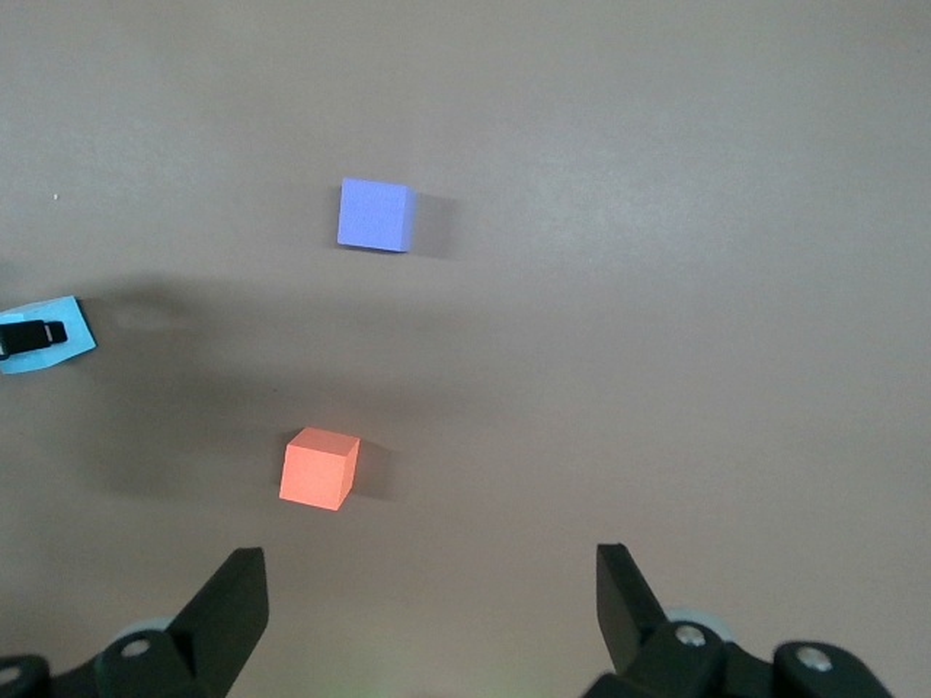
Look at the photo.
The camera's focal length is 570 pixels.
Prompt: I'd like the distance from the camera to the orange block at (322, 457). (Unit: millimeters) Format: JSON
Response: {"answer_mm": 566}

Prompt: What would you say the width of the blue block at (376, 210) is in millimeters? Format: JSON
Response: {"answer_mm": 65}

Prompt: What's the distance between the orange block at (322, 457) and the blue block at (376, 210) in millimeters? Format: JSON
Response: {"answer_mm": 249}

